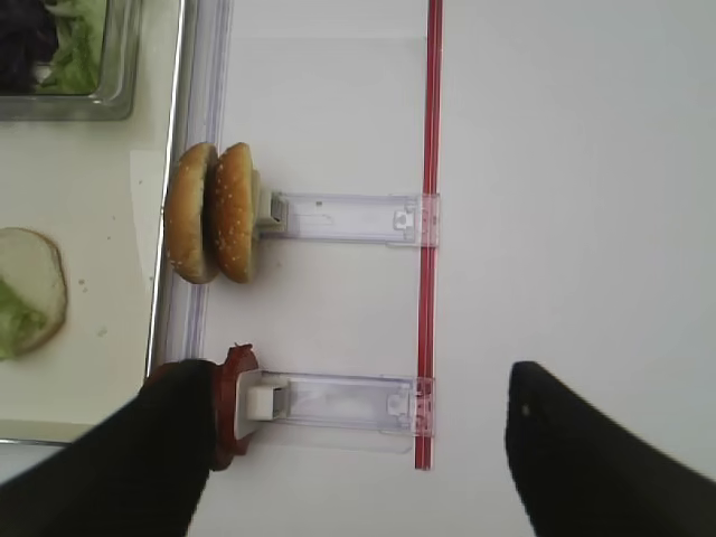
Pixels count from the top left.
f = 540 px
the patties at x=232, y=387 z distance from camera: 321 millimeters
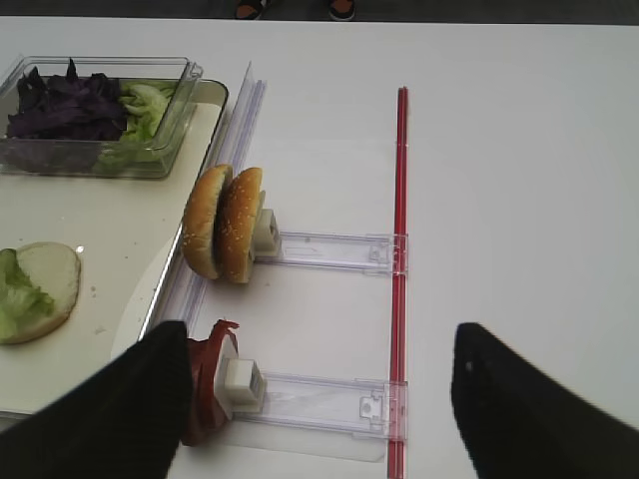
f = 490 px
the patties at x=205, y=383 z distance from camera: 291 millimeters
